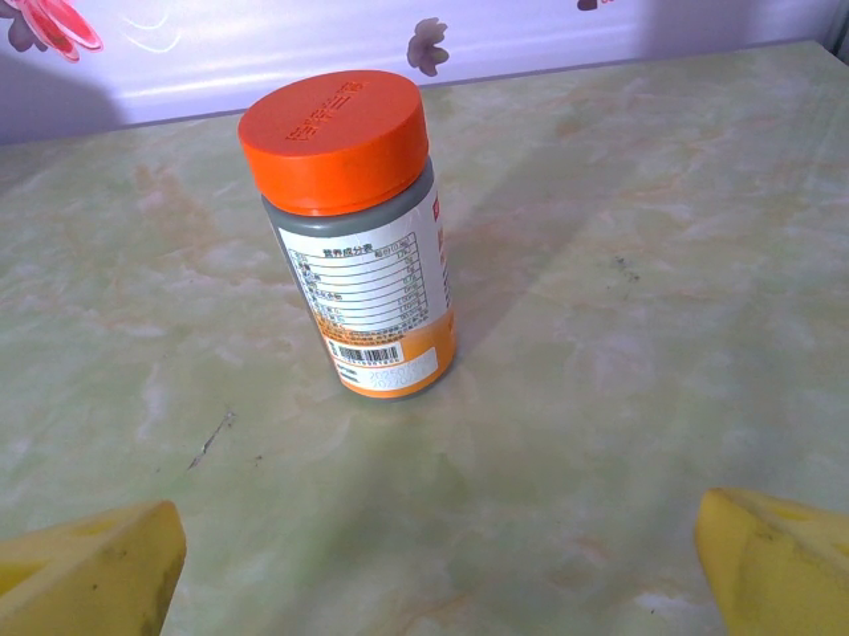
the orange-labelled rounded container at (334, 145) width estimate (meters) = 0.049
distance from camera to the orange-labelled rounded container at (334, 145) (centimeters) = 12.8
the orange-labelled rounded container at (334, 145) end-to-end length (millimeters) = 112
